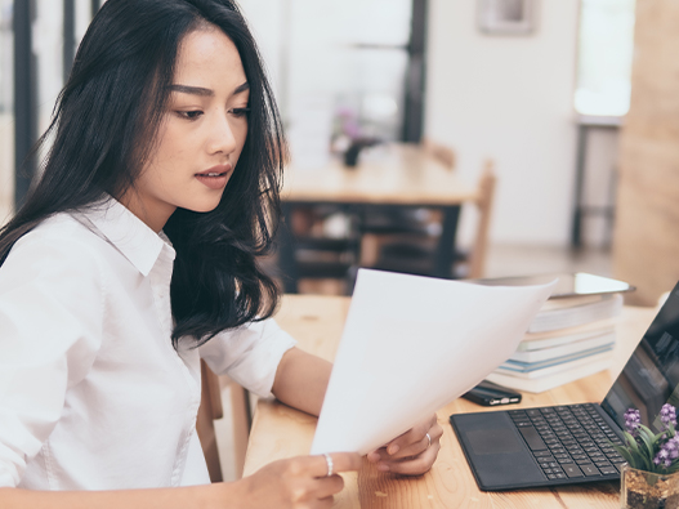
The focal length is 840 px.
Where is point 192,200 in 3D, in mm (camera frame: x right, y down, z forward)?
(-164, -61, 953)

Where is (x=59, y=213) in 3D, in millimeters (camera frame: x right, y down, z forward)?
(-294, -43, 905)

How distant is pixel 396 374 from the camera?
73 centimetres

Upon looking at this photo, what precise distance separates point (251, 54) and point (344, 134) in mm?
3383

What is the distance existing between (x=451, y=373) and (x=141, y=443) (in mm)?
373

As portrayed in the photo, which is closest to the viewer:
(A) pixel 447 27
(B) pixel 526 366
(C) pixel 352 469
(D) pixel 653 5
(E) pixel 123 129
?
(C) pixel 352 469

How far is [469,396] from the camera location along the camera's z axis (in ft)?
3.83

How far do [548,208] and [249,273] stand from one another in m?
5.40

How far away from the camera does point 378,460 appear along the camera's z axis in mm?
915

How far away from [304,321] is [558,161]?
16.4ft

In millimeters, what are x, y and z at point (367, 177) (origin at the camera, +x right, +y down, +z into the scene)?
(123, -332, 3599)

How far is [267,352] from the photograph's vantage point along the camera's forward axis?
3.85 ft

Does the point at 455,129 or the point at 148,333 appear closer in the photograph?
the point at 148,333

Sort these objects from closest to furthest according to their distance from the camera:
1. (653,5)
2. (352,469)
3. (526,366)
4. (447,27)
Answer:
(352,469)
(526,366)
(653,5)
(447,27)

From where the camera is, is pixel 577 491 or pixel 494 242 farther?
pixel 494 242

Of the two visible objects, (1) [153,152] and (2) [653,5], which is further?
(2) [653,5]

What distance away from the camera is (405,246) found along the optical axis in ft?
12.0

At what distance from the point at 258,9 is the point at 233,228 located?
5.41m

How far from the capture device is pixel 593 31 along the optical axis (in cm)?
610

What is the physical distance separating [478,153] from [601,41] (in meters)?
1.22

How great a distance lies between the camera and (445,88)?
6268mm

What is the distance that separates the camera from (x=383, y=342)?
71cm

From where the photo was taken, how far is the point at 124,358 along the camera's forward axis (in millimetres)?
905
